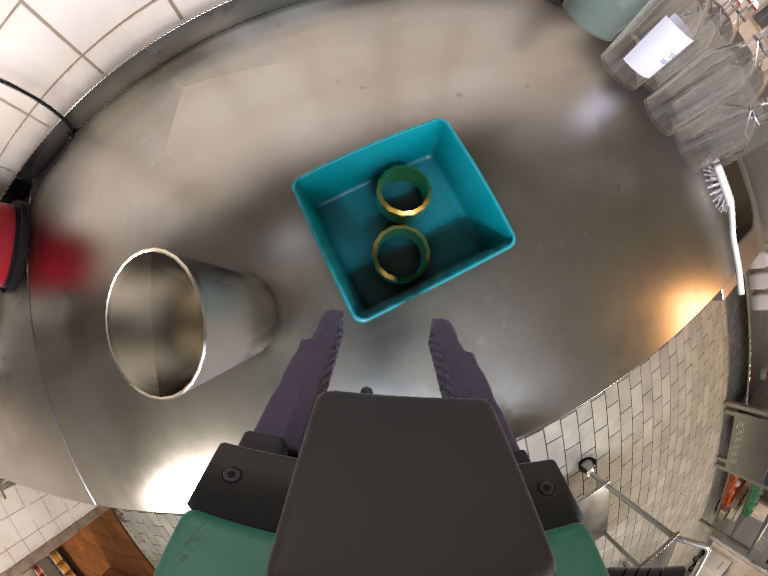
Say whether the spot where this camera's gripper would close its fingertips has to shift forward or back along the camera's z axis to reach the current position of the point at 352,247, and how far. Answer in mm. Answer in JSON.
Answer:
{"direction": "forward", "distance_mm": 81}

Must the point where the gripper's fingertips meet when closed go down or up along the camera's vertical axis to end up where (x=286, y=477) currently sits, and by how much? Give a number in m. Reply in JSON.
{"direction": "down", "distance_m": 0.016}

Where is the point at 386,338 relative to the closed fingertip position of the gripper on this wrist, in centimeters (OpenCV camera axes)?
(0.0, 2.0, 8.1)

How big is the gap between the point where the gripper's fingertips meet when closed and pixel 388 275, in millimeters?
61

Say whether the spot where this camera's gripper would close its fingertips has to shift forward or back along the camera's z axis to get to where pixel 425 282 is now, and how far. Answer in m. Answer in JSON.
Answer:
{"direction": "forward", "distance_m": 0.062}

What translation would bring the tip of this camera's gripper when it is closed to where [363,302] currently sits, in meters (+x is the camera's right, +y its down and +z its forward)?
(-0.019, -0.011, 0.078)

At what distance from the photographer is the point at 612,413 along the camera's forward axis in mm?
1145

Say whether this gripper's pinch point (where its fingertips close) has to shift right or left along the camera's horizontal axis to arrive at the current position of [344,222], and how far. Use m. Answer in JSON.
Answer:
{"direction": "left", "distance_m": 0.036}

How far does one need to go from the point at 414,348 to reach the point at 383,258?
0.081m

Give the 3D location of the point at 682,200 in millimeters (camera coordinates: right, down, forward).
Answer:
(440, -129, 264)

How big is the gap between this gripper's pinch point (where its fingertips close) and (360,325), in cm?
8.5

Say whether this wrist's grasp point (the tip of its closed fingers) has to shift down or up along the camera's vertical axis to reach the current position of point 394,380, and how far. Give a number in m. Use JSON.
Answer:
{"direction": "down", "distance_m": 0.057}

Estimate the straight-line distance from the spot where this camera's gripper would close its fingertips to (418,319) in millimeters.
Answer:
87

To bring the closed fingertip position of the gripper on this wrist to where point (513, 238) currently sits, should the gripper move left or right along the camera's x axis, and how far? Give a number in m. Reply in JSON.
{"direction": "right", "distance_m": 0.092}

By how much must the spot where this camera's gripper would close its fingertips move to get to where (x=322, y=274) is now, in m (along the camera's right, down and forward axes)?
(-0.054, -0.034, 0.083)

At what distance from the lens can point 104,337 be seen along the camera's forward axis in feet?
0.792

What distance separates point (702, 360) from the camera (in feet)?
3.844

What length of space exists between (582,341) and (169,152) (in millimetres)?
494

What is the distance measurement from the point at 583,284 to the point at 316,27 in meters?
0.431

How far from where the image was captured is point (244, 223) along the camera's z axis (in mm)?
251
